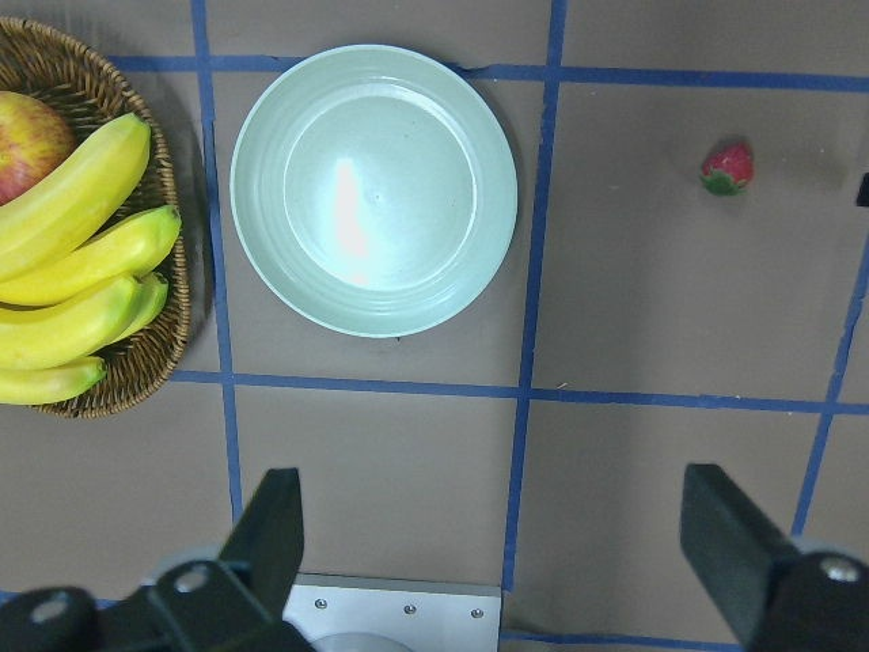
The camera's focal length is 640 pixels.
- width of the plate (centimeters)? Round it.
- 20 cm.
- Find the depth of the plate. Use centimeters. Round it.
- 45 cm.
